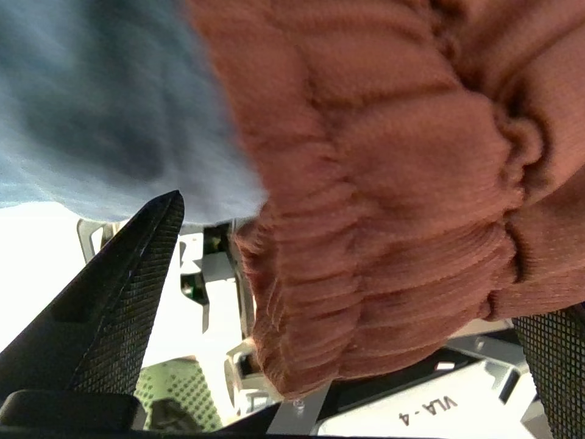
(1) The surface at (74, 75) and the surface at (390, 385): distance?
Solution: 14.1 in
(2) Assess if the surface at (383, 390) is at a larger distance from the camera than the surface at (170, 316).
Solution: Nope
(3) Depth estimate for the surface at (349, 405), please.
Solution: 13.7 in
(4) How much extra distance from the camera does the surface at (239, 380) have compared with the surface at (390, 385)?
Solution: 11.2 in
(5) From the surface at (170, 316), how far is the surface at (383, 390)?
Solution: 19.7 in
